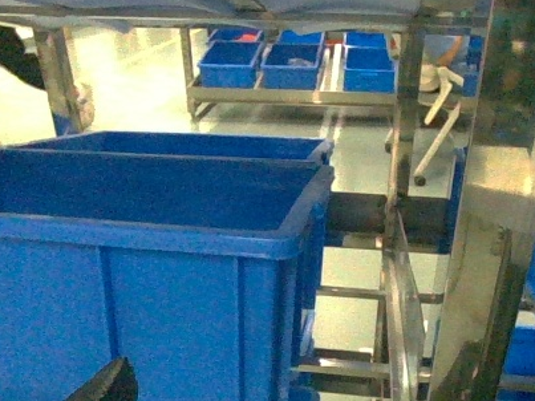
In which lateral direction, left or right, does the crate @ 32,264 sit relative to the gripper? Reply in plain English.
Left, I think.
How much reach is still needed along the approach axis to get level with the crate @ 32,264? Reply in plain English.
Still 10.4 in.
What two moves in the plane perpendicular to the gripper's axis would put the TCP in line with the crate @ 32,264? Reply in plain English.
You'd move 8.4 in left and 5.3 in down.
